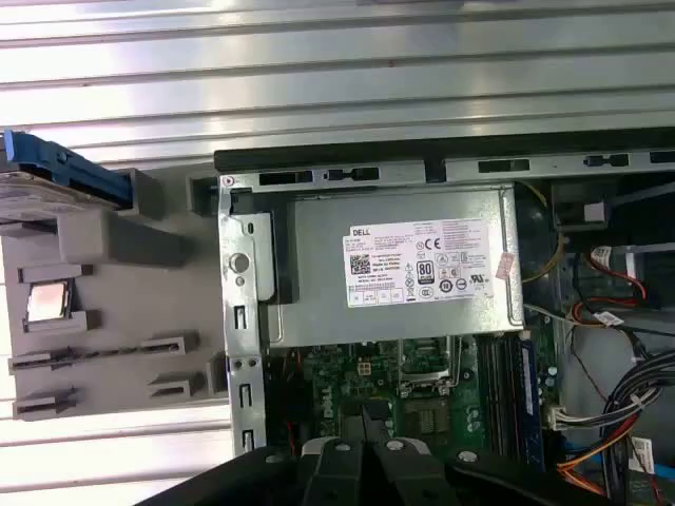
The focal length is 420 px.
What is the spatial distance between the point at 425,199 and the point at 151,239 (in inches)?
7.76

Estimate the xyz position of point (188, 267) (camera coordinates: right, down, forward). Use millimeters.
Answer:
(-130, 7, 368)

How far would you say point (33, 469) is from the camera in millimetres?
365

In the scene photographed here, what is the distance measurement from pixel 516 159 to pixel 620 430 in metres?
0.237

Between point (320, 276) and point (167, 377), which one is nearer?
point (320, 276)

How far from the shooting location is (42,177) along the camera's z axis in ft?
0.769

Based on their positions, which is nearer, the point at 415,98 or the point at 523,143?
the point at 523,143

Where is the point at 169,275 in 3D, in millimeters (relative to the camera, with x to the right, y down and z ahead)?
(-146, 14, 367)

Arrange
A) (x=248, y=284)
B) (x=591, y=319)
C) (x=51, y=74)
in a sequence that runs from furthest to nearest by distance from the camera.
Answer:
(x=51, y=74), (x=591, y=319), (x=248, y=284)

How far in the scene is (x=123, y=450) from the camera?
36.7 centimetres

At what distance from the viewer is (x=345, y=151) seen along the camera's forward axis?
0.210m

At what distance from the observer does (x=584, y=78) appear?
15.21 inches

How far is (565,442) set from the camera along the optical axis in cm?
34.1

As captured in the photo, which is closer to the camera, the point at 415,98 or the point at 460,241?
the point at 460,241

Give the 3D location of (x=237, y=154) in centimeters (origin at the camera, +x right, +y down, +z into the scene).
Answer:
(-4.9, -5.2, 20.8)

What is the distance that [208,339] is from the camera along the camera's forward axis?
365 millimetres

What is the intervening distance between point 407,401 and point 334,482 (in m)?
0.280

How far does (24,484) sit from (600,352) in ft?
1.738

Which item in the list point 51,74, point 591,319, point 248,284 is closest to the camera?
point 248,284

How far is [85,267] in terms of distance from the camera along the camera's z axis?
360 mm

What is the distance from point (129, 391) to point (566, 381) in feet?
1.276

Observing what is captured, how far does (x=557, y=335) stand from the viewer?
37.2 cm

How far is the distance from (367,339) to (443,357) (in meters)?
0.166
